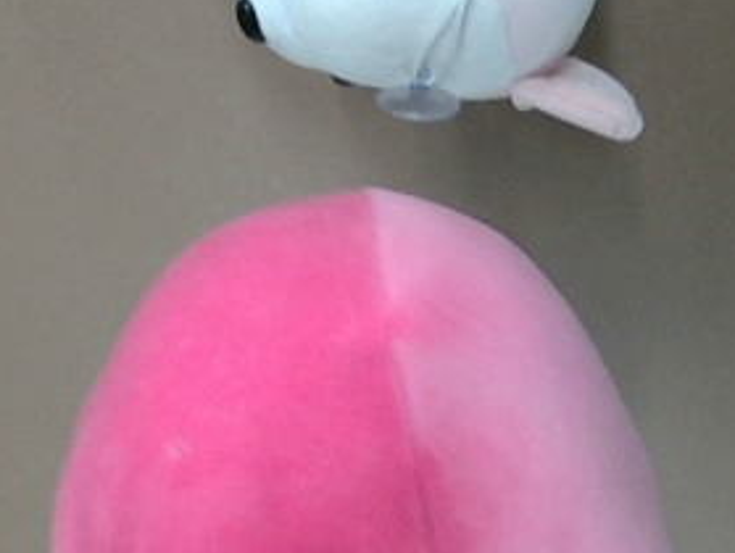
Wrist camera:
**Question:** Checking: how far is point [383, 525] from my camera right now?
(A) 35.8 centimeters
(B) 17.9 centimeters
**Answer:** (B)

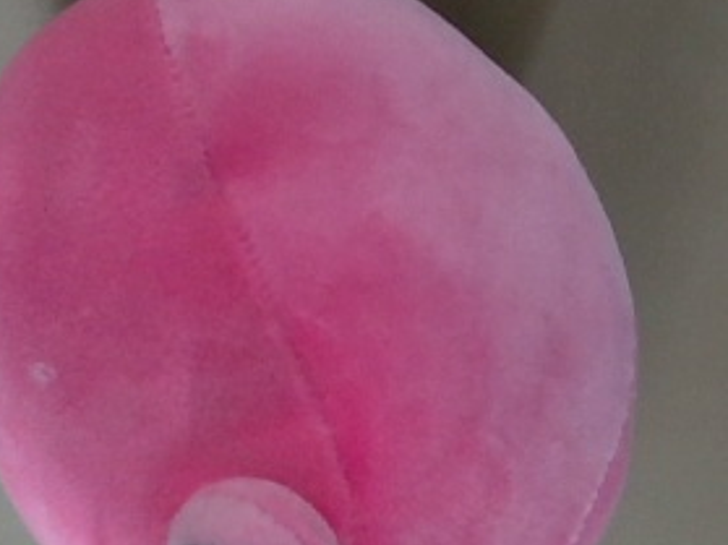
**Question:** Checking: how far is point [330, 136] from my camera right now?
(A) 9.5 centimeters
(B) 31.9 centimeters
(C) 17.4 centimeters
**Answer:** (C)

